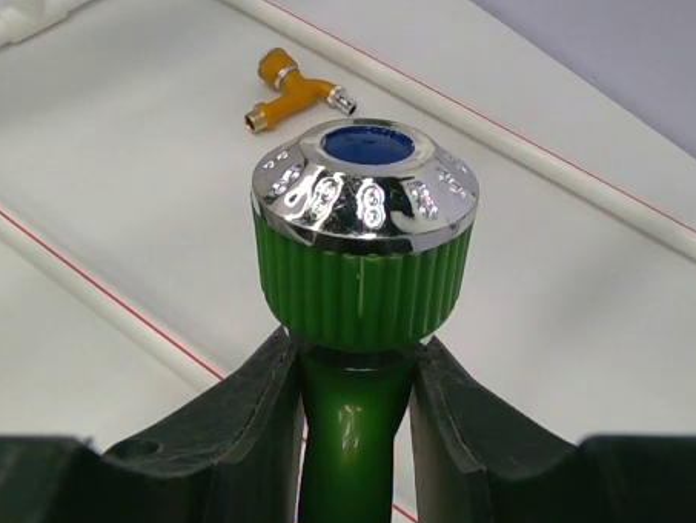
Question: Is it the point at x=576, y=269 or the point at x=461, y=106 that's closer to the camera? Reply in plain English.
Answer: Looking at the point at x=576, y=269 and the point at x=461, y=106, the camera sits closer to the point at x=576, y=269.

Question: What's the depth of the point at x=429, y=246 in this frame? Report lengths in cm. Reply in plain English.
Answer: Judging by eye, the point at x=429, y=246 is 9.3 centimeters from the camera.

Question: Is it more than 5 centimeters from the camera to the point at x=367, y=416? Write 1 for yes and 0 for no.
Answer: 1

Question: From this vantage point, how far off is the point at x=335, y=276? Report lengths in cm. Reply in plain English.
Answer: The distance between the lens and the point at x=335, y=276 is 9.3 centimeters.

Question: If I'm looking through this camera, how far away is the point at x=626, y=256? Report lengths in cm. Reply in plain English.
Answer: The point at x=626, y=256 sits 55.9 centimeters from the camera.

Question: Estimate the distance from the camera to the point at x=26, y=229. Report lengths in cm. Reply in plain English.
Answer: The range from the camera to the point at x=26, y=229 is 50.7 centimeters.

Question: How distant is the point at x=367, y=416 from the point at x=626, y=256? Report lengths in cm. Reply in plain English.
Answer: The distance of the point at x=626, y=256 from the point at x=367, y=416 is about 51.9 centimeters.

